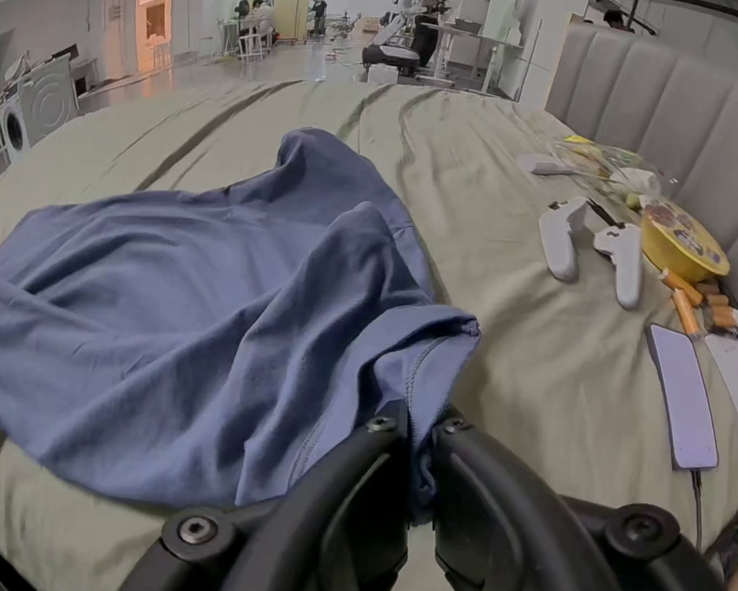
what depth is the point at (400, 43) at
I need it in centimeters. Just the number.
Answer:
298.5
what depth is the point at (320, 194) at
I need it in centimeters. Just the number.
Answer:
30.5
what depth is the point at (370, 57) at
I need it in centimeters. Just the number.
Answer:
296.4
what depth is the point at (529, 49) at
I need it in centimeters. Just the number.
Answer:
223.2
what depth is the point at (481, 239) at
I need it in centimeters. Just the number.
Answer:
30.9
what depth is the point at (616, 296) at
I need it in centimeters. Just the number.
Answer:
26.3
